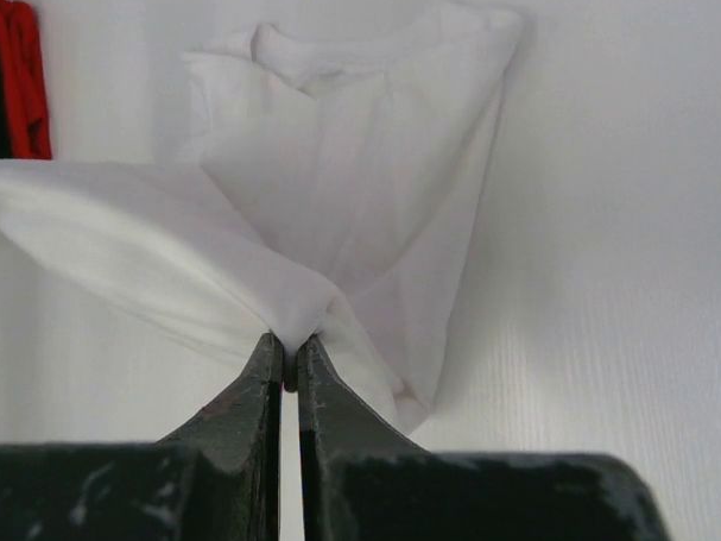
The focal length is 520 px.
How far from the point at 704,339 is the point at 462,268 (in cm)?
11.3

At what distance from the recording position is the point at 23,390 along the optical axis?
49.4 cm

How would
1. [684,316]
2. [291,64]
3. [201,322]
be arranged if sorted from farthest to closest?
[291,64]
[684,316]
[201,322]

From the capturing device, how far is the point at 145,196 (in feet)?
0.619

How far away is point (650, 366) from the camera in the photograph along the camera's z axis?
249 mm

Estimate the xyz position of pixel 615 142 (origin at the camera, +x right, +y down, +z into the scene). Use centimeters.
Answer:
(12.3, -6.2, 26.1)

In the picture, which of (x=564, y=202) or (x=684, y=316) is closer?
(x=684, y=316)

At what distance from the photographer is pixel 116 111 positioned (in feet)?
1.457

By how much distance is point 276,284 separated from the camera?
15.0 cm

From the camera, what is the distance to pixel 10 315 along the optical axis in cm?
51.5

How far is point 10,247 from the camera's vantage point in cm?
52.1

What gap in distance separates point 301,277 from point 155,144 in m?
0.325

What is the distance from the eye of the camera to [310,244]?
33.8 cm

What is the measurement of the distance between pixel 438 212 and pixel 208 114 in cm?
20.5

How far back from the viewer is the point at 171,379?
393 mm

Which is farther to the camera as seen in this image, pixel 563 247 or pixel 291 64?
pixel 291 64

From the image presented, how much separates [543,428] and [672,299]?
0.086m

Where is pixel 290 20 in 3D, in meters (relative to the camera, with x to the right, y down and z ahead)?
(-0.050, -0.175, 0.356)

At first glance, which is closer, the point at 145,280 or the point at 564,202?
the point at 145,280

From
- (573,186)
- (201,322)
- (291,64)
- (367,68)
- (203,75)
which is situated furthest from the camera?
(203,75)

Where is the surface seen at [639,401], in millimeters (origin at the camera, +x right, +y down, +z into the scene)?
(128, 61, 250)

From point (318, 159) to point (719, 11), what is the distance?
0.214 metres

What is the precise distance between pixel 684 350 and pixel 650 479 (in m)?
0.061
